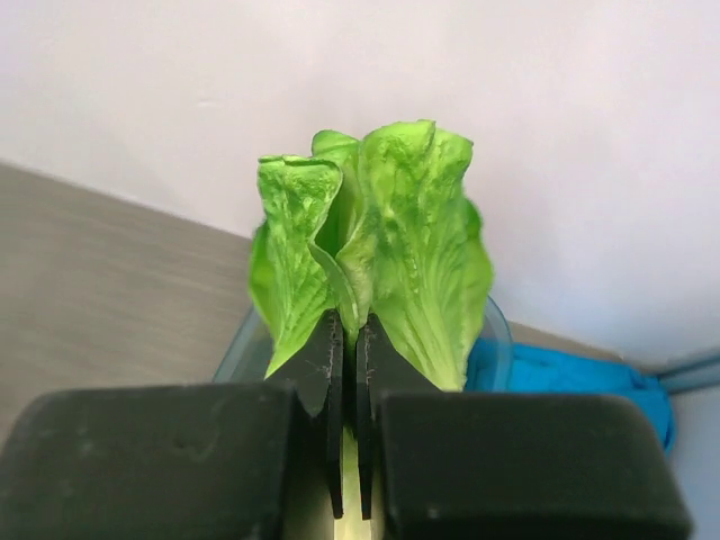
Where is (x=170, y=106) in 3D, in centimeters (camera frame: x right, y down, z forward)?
(-15.9, -13.5, 36.3)

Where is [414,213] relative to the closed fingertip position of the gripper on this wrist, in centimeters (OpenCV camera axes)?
(2.1, -3.7, 0.1)

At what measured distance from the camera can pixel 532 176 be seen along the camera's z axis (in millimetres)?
309

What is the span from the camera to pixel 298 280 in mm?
138

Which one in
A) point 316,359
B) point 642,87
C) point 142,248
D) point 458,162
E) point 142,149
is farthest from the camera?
point 142,248

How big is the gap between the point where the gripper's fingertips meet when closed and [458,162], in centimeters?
7.0

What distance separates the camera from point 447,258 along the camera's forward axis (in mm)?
160

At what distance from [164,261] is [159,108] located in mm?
197

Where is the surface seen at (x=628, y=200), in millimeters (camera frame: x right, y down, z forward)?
(183, -47, 300)

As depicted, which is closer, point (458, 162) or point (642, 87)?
point (458, 162)

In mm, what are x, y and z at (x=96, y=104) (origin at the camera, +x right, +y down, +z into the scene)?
(-238, -148, 391)

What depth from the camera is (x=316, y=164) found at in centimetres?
14.7

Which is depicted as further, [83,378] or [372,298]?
[83,378]

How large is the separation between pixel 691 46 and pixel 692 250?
0.173 meters

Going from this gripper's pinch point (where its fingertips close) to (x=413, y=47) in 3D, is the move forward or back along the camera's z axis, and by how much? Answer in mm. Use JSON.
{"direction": "forward", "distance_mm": 102}

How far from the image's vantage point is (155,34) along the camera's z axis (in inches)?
11.83

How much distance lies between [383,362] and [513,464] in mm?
66

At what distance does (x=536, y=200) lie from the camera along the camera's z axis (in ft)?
1.080

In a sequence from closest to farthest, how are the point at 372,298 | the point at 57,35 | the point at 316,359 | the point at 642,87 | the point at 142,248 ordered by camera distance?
the point at 316,359 → the point at 372,298 → the point at 642,87 → the point at 57,35 → the point at 142,248

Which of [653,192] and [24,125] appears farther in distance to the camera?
[24,125]

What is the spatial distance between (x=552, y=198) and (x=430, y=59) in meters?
0.140

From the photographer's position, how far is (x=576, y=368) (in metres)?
0.489

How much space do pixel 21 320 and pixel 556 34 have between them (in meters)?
0.550

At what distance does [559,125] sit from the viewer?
0.266 meters

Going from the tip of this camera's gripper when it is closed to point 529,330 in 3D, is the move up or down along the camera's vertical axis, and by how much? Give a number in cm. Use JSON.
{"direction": "down", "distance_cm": 5.4}

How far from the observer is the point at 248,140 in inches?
14.60

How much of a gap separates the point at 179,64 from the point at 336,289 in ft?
0.902
